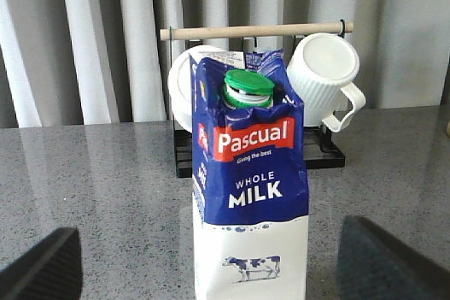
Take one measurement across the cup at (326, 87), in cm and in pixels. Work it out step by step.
Physical size ≈ 12.6 cm
Edges: (317, 33), (334, 132)
Size in the image = √((334 - 317)² + (132 - 33)²) = 100 px
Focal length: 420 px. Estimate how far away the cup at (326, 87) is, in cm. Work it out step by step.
Distance from the camera = focal length × physical size / size in the image = 420 × 12.6 / 100 = 52.9 cm
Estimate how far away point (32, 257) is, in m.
0.094
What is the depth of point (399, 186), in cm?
51.1
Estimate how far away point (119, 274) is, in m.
0.378
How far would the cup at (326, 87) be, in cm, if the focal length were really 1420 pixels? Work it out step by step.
Distance from the camera = focal length × physical size / size in the image = 1420 × 12.6 / 100 = 178.9 cm
